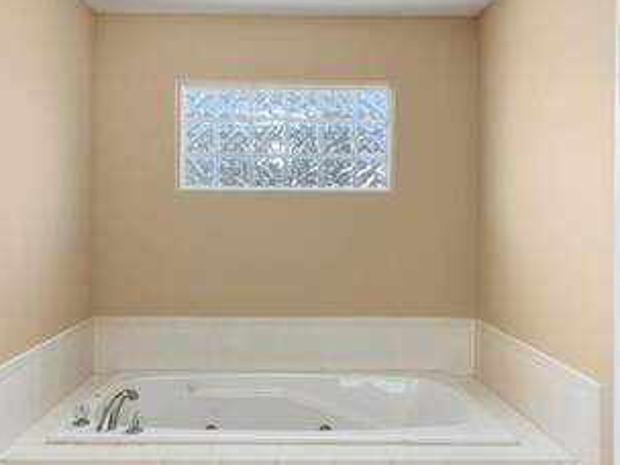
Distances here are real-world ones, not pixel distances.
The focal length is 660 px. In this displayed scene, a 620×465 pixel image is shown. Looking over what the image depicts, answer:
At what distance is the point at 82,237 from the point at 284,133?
3.89ft

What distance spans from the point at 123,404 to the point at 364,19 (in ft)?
7.55

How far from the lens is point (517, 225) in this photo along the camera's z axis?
2.98m

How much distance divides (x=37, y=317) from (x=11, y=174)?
63 centimetres

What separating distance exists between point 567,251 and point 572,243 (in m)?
0.05

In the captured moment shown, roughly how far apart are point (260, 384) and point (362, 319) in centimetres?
64

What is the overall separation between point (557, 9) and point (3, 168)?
215cm

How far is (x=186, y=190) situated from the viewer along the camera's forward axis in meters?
3.59

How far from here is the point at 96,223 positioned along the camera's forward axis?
357 cm

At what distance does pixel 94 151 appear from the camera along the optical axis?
3.56 m

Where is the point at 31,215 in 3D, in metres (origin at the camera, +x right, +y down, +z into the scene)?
(-1.12, -0.07, 2.71)

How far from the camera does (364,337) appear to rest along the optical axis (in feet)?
11.7

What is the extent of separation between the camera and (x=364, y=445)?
95.7 inches

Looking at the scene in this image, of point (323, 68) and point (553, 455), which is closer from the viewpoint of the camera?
point (553, 455)

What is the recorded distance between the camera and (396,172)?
3.59 metres

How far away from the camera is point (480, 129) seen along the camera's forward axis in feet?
11.6

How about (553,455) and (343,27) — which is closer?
(553,455)

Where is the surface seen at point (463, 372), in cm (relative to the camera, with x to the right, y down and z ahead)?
(83, 75, 357)

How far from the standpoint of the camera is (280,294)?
359cm

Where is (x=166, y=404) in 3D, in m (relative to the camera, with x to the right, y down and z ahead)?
(-0.72, 0.87, 3.36)
